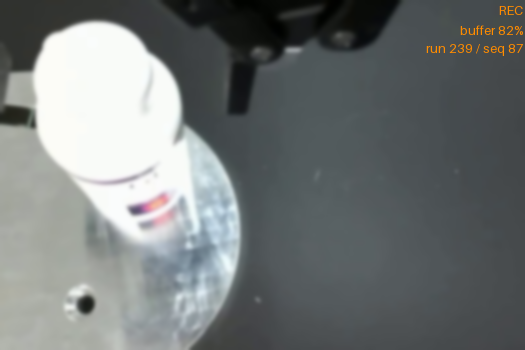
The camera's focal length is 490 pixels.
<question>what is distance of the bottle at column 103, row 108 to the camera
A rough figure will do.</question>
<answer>around 6 in</answer>
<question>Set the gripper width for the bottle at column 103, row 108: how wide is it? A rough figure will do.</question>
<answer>around 2 in</answer>
